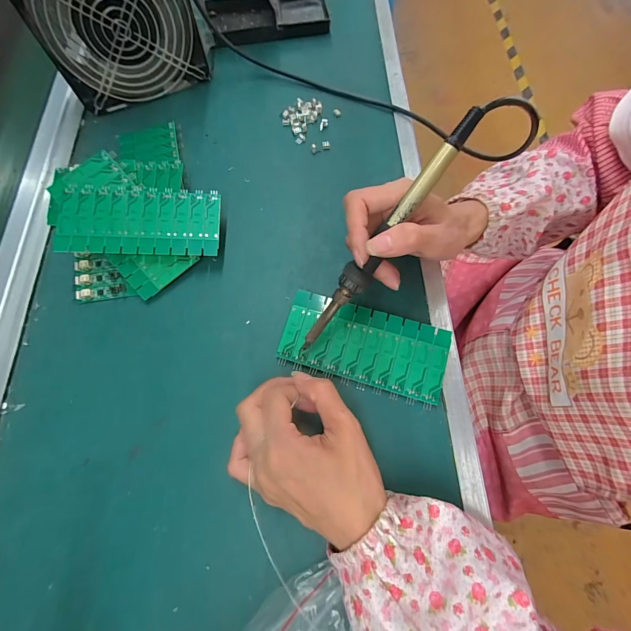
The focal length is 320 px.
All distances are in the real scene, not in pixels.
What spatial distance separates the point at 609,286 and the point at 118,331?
0.394m

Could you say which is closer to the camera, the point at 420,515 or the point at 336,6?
the point at 420,515

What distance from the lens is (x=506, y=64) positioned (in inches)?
61.90

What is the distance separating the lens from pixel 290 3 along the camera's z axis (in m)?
0.445

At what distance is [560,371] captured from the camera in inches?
10.49

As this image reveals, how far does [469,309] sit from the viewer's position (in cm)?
44.3

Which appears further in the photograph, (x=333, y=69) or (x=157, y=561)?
(x=333, y=69)

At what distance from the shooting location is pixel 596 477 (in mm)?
258

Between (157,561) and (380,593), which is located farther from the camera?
(157,561)

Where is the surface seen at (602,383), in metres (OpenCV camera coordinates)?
(0.200, 0.047, 0.225)

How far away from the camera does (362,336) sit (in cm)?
27.7

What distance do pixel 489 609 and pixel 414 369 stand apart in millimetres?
148

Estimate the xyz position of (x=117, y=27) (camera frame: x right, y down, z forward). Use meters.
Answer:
(-0.196, -0.286, 0.321)

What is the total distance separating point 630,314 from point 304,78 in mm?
410

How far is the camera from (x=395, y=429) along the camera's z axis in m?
0.260

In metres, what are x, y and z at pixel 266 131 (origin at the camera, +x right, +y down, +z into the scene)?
(-0.057, -0.215, 0.378)

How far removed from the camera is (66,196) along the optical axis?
292 millimetres

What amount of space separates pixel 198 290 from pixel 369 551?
24.3 cm

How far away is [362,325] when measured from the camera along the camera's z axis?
27.9 cm

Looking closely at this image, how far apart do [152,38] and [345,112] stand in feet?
0.713

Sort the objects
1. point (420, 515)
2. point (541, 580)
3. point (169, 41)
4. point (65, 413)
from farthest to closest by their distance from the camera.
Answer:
1. point (541, 580)
2. point (169, 41)
3. point (65, 413)
4. point (420, 515)

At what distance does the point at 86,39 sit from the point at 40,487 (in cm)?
41.3

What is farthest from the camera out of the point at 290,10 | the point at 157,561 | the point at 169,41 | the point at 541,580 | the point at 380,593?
the point at 541,580
